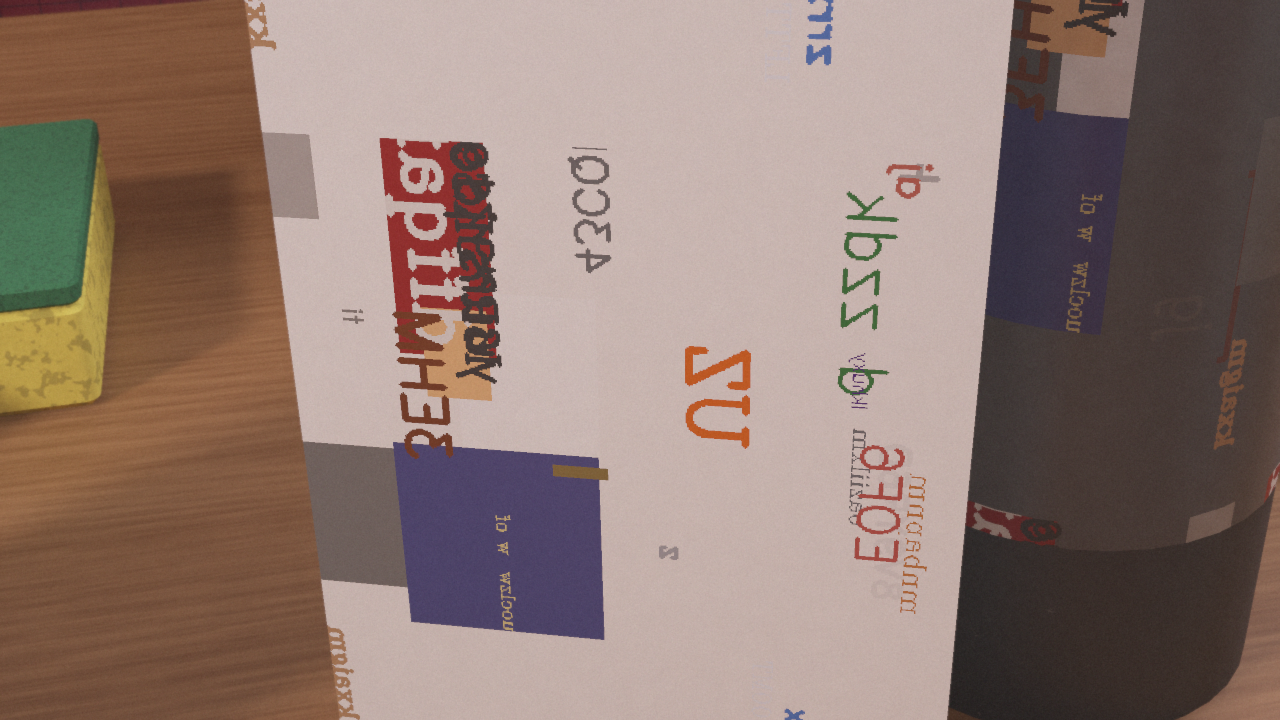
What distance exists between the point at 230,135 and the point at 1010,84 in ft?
1.22

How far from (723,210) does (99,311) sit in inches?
10.31

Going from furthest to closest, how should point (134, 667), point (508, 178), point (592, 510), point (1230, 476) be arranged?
point (134, 667) > point (1230, 476) > point (592, 510) > point (508, 178)

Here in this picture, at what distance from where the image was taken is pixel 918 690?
242 millimetres

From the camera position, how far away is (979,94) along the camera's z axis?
0.20 metres

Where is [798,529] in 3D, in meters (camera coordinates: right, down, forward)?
(0.022, 0.023, 0.233)

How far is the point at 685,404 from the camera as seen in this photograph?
22.6 cm

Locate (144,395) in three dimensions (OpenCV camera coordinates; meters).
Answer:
(-0.121, 0.009, 0.411)

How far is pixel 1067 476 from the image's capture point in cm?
27.3

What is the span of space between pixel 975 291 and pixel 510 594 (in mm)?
83

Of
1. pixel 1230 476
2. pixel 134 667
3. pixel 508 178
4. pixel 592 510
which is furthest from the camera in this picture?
pixel 134 667

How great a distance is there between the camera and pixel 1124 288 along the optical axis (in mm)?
256

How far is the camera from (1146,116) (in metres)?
0.24

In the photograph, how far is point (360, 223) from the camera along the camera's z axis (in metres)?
0.22

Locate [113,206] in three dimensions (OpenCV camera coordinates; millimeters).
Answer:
(-161, -47, 513)

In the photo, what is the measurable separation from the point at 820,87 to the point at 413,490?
0.276 ft

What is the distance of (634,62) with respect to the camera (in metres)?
0.20

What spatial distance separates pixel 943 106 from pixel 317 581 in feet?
0.62

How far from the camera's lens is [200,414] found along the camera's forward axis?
0.40m

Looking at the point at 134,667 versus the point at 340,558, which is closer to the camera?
the point at 340,558

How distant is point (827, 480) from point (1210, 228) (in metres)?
0.07

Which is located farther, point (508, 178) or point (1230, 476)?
point (1230, 476)
